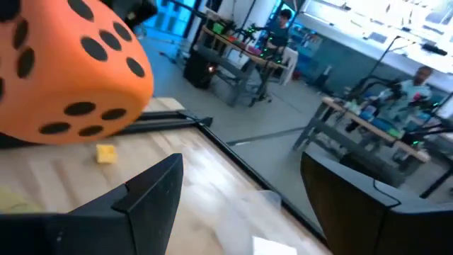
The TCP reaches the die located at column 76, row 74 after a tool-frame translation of 9 centimeters left, 4 centimeters up and 3 centimeters forward.
